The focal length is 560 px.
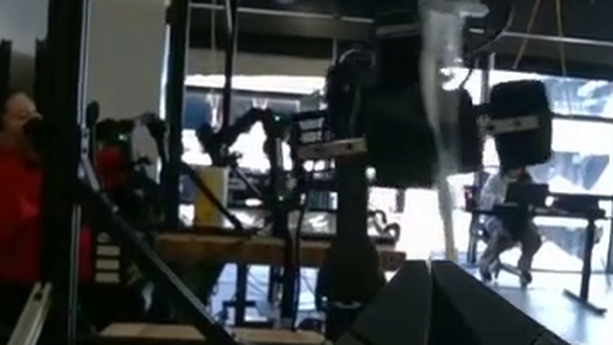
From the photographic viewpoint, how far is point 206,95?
12.564 ft

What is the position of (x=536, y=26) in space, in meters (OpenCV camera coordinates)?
(1.903, -1.212, 4.433)

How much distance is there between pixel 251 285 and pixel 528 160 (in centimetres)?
259.0

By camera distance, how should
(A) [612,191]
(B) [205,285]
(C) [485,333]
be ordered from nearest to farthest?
(C) [485,333]
(B) [205,285]
(A) [612,191]

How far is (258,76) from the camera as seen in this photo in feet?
15.110

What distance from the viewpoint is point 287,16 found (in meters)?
4.601

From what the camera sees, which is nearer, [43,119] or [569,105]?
[43,119]

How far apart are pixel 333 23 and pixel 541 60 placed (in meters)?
1.736

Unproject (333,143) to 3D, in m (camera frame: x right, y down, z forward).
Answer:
(0.021, -0.021, 0.397)

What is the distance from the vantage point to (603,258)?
14.117ft

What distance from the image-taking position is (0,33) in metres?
3.765

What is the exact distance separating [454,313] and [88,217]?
69.2 centimetres

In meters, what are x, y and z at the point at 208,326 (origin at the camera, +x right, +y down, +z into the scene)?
(-0.119, 0.193, 0.715)

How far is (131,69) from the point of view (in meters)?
3.810

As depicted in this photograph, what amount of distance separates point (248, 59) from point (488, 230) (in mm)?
2329

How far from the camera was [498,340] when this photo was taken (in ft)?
0.222

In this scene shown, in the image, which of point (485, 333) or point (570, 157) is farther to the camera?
point (570, 157)

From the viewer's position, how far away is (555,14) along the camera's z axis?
4.399 m

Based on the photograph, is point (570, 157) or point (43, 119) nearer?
point (43, 119)

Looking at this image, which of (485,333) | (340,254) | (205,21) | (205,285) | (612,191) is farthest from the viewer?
(612,191)

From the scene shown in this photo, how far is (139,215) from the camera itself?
6.184 ft

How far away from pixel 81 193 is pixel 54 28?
0.196 meters

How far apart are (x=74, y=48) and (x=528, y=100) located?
1.787 ft
